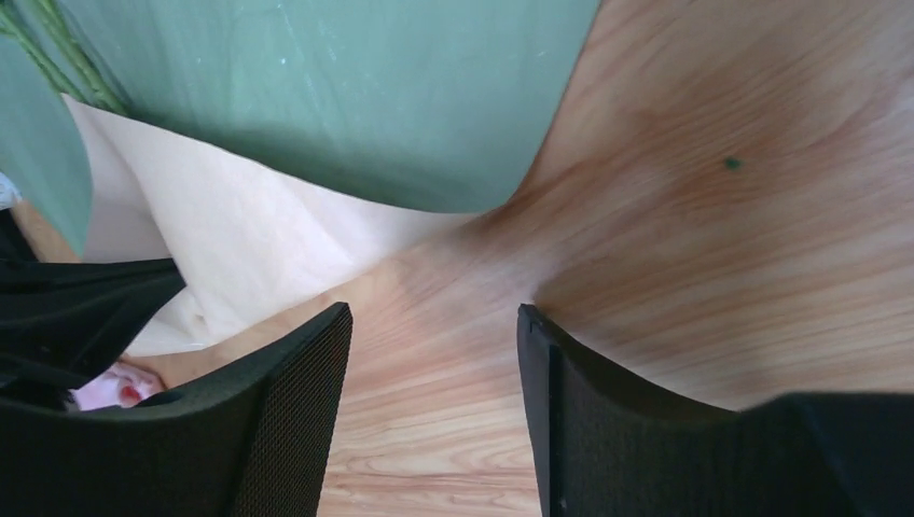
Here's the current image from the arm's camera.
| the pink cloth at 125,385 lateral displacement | Left: 316 millimetres. |
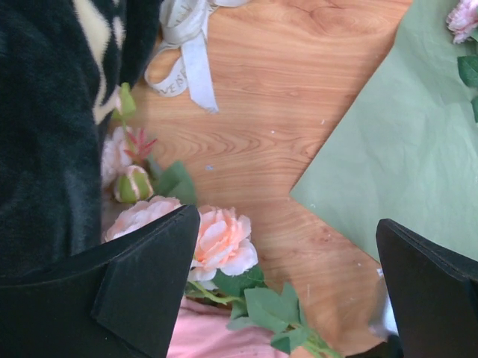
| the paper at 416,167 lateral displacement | Right: 168 millimetres. |
